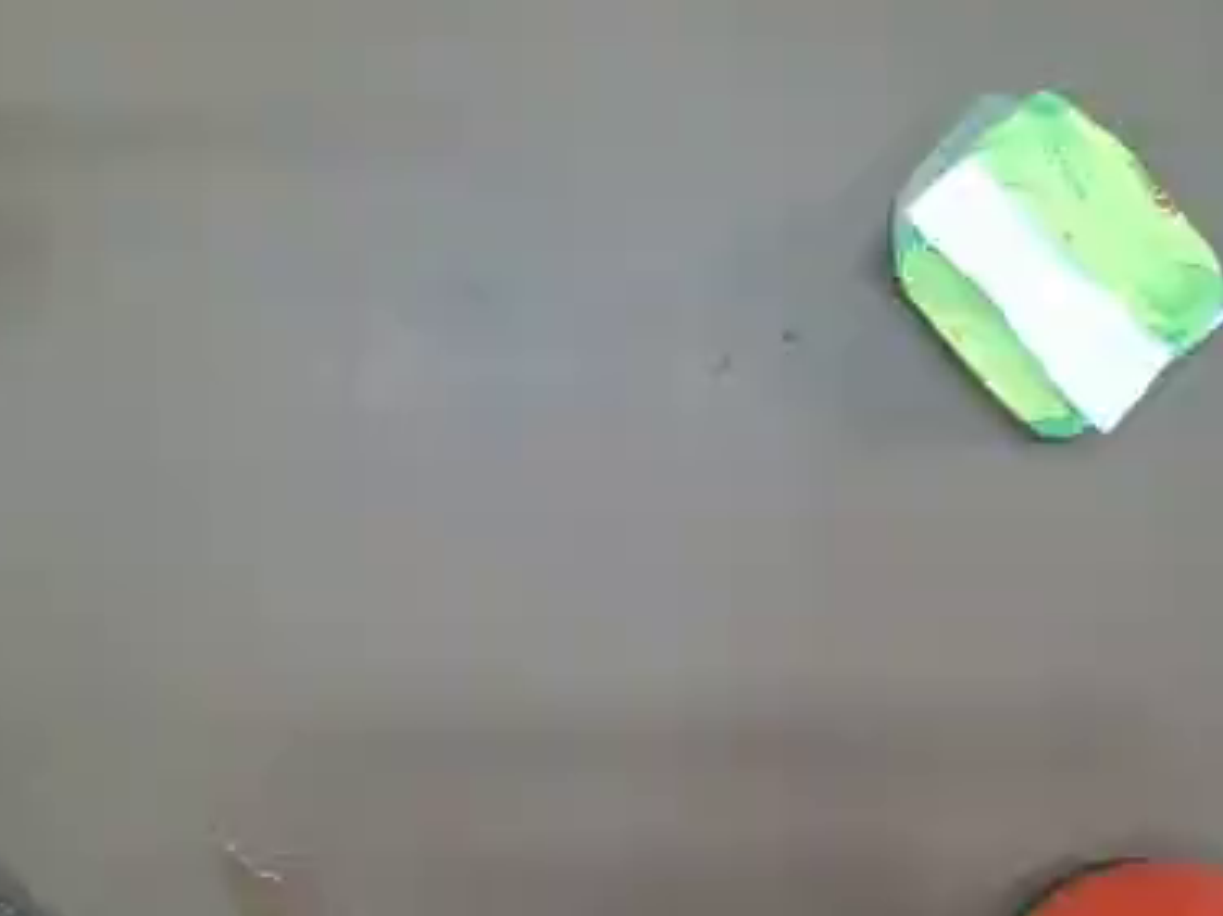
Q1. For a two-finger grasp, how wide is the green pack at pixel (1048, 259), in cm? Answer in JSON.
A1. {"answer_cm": 14.1}

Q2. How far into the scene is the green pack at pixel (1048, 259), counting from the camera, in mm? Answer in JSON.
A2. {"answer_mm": 552}

